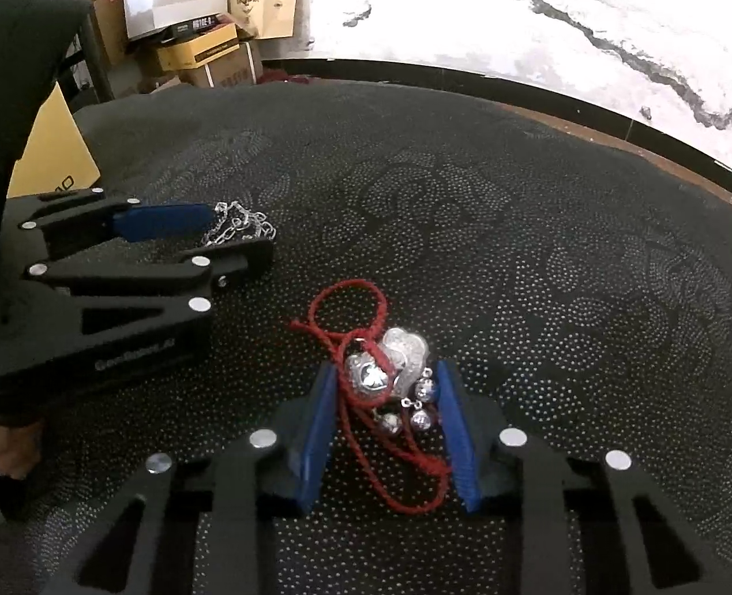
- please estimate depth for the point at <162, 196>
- It's roughly 210 mm from the lens.
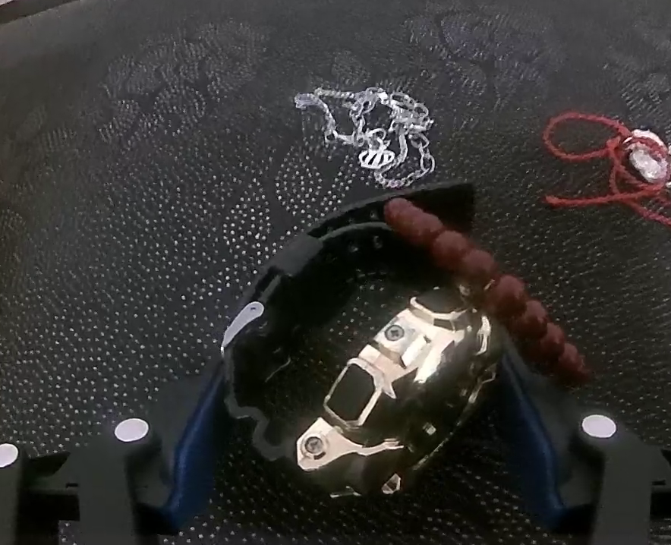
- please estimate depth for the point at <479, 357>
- It's roughly 96 mm from the lens.
